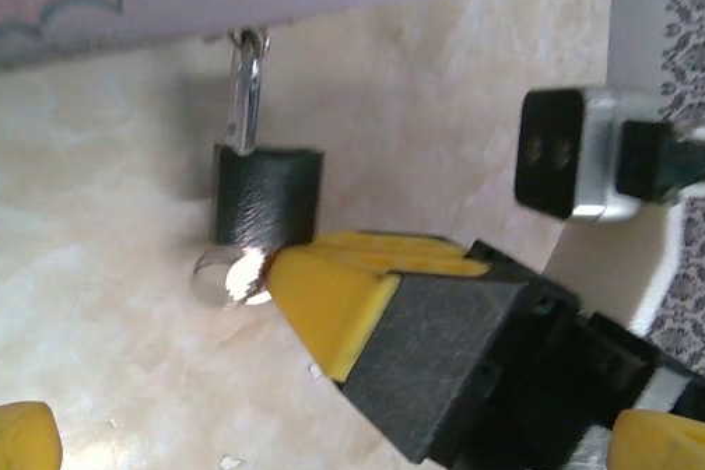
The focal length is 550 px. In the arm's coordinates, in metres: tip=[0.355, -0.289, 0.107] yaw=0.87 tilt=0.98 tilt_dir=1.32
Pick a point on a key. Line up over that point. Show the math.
Key: pixel (224, 279)
Spot straight below the gripper: (70, 343)
Offset right in the image ≈ 0.036 m
Offset up in the image ≈ 0.015 m
Image right, in the arm's axes = (cos(yaw), sin(yaw)) = (cos(0.87), sin(0.87)) = (0.645, 0.764)
Image up, in the arm's axes = (-sin(yaw), cos(yaw)) = (-0.764, 0.645)
Move = offset right * image right + offset up * image up = 0.036 * (0.645, 0.764) + 0.015 * (-0.764, 0.645) = (0.012, 0.037) m
New position = tip + move = (0.355, -0.289) + (0.012, 0.037) = (0.367, -0.252) m
Length of the move = sqrt(0.012^2 + 0.037^2) = 0.039 m
Lined up already (within 0.02 m)? 0.039 >= 0.02, so no
